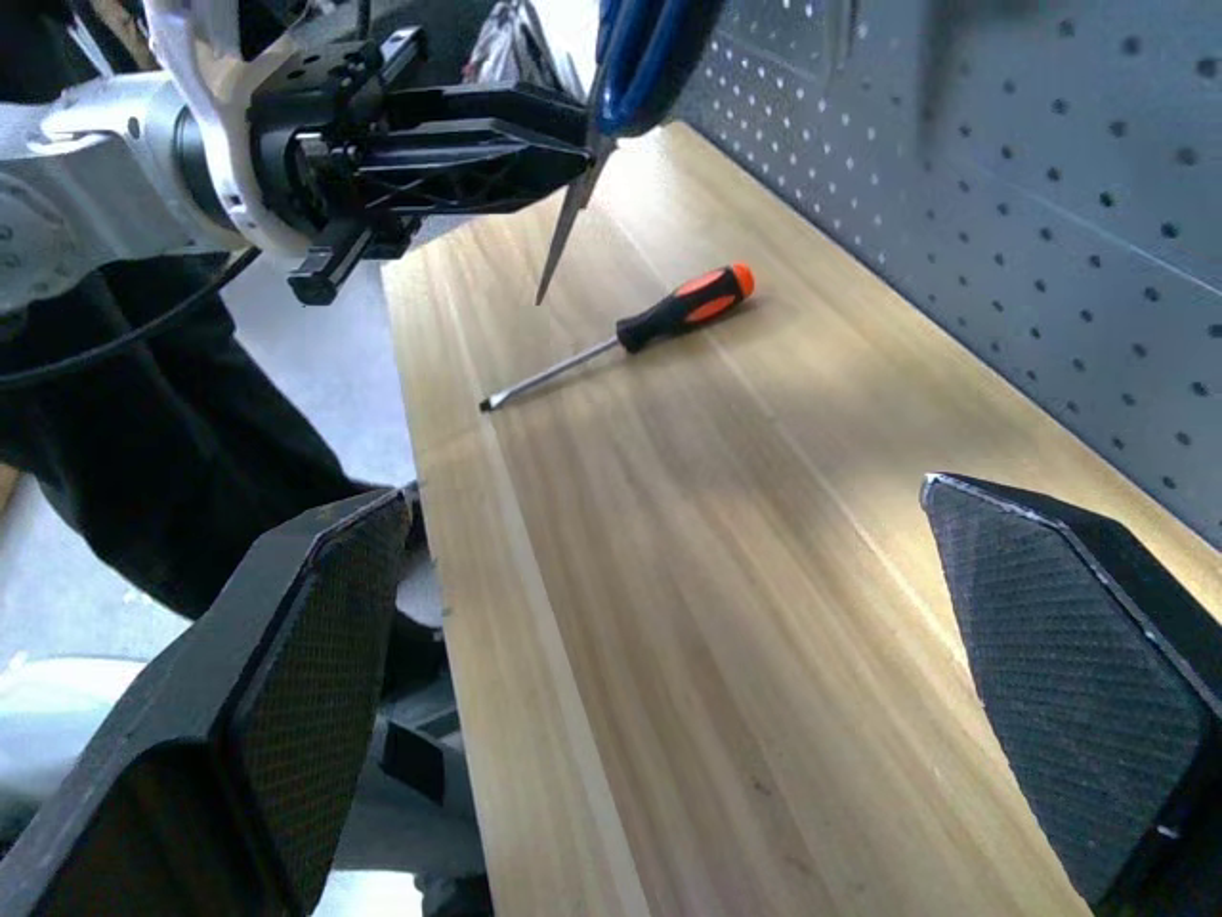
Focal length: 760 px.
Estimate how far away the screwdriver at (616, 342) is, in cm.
46.6
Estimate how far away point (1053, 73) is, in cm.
26.3
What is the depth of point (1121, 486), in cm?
30.0
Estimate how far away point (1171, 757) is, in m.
0.060
